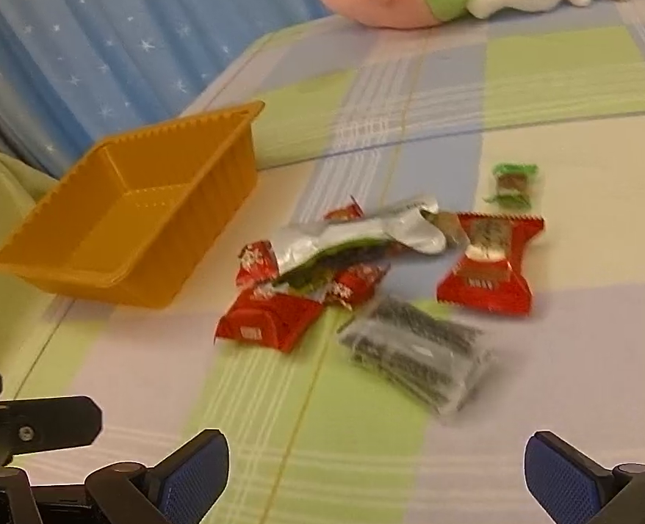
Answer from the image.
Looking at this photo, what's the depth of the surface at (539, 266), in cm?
approx. 29.3 cm

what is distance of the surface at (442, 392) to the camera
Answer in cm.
approx. 24.4 cm

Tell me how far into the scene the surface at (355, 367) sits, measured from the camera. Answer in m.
approx. 0.297 m

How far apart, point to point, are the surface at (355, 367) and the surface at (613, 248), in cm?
approx. 16.1 cm

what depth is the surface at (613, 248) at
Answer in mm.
approx. 279 mm

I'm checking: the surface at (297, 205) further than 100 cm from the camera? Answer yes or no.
no

